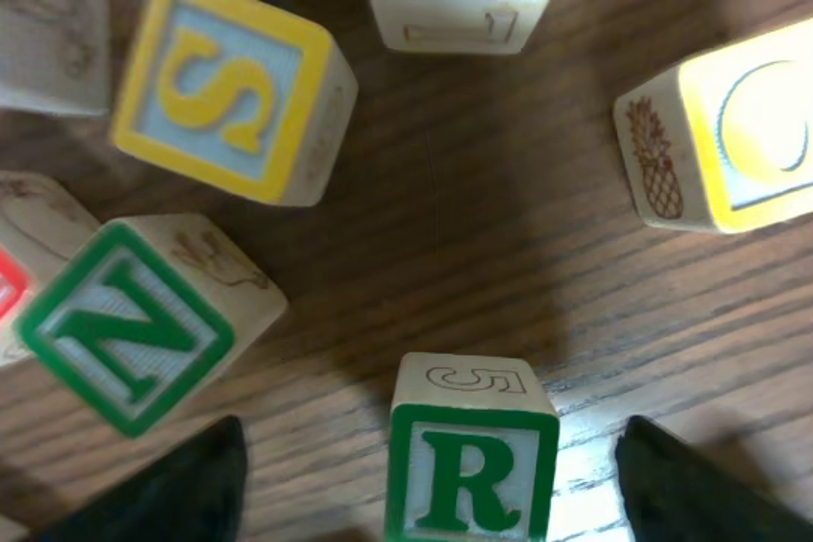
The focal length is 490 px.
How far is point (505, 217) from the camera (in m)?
0.111
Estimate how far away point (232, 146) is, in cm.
8.0
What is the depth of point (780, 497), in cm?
11.9
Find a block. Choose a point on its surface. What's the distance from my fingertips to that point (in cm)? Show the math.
Where the fingertips would meet: at (423, 445), depth ≈ 9.5 cm
Block: at (753, 128), depth ≈ 7.9 cm
Ahead = object depth − fingertip depth = 7.9 − 9.5 = -1.6 cm
Right of the fingertips ≈ 5.4 cm
Down from the fingertips ≈ -5.7 cm
Distance = √(ahead² + right² + down²) = √((-1.6)² + 5.4² + (-5.7)²) = 8.0 cm
